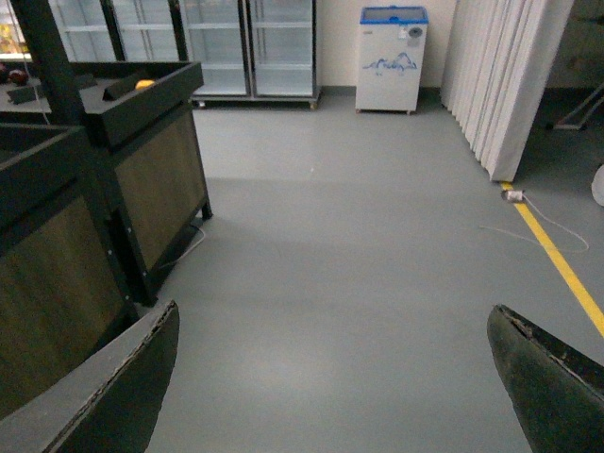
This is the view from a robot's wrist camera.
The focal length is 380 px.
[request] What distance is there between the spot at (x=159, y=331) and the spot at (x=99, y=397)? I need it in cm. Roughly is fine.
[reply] 2 centimetres.
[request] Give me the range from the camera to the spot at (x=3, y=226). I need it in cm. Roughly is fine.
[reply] 76 centimetres.
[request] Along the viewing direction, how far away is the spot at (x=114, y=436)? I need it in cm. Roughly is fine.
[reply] 7 centimetres.
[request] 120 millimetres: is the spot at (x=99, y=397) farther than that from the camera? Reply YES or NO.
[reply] NO.
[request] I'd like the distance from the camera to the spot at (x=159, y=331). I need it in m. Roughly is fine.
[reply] 0.09 metres.
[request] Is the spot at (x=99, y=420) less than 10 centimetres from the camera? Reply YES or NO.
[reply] YES.
